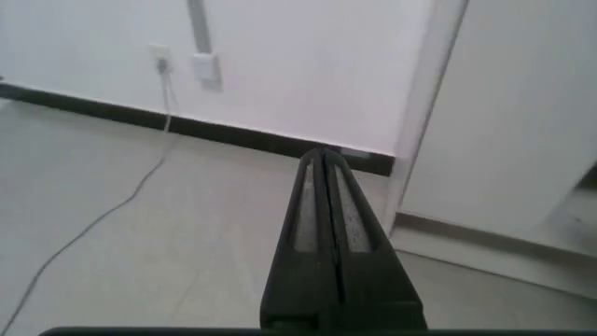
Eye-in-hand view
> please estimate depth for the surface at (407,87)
23.6 inches
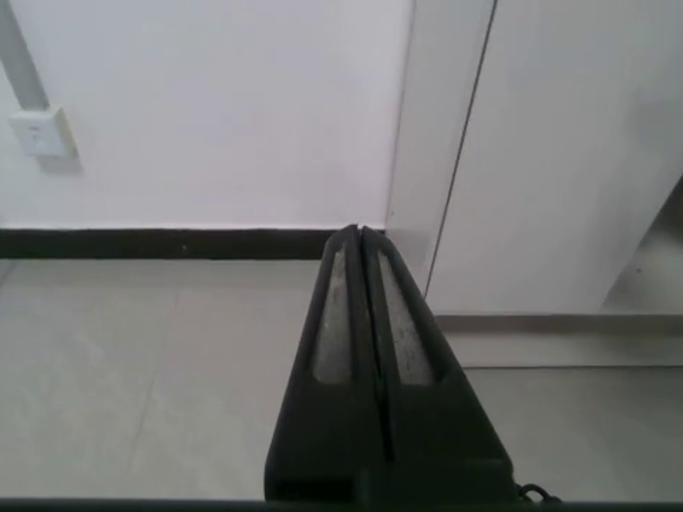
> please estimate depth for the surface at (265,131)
23.4 inches
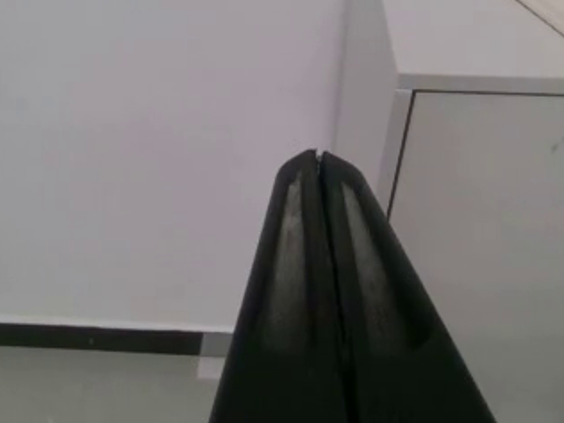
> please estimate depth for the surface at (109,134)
21.8 inches
